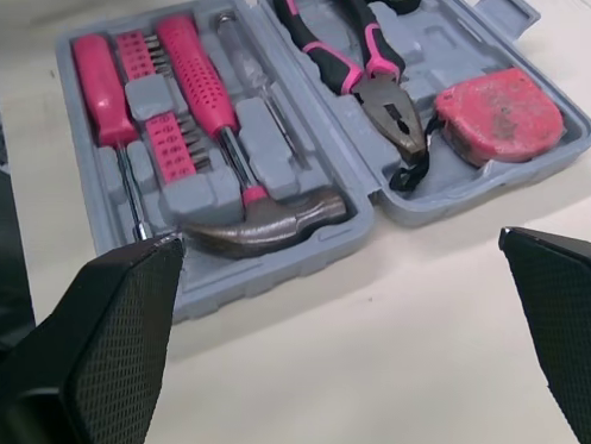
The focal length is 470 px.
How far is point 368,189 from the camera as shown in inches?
8.76

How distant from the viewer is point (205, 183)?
0.225m

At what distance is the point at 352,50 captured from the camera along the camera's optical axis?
0.286 meters

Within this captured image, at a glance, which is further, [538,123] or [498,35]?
[498,35]

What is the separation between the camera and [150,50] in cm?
28.7

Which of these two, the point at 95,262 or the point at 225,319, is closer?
the point at 95,262

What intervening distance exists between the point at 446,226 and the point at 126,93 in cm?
18.6

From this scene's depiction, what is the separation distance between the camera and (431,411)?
0.183 metres

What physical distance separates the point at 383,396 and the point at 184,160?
143mm

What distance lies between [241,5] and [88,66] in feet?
0.341

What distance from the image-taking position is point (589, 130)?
23.5cm

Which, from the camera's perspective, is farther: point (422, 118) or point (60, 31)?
point (60, 31)

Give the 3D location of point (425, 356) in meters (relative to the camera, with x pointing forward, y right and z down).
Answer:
(0.194, 0.053, 0.055)

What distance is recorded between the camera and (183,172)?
0.762ft

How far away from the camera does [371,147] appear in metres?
0.239

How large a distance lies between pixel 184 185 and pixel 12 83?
0.156 m

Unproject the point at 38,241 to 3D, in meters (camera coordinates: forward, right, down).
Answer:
(0.229, -0.125, 0.009)

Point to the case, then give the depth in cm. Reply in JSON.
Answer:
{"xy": [458, 47], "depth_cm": 28.3}
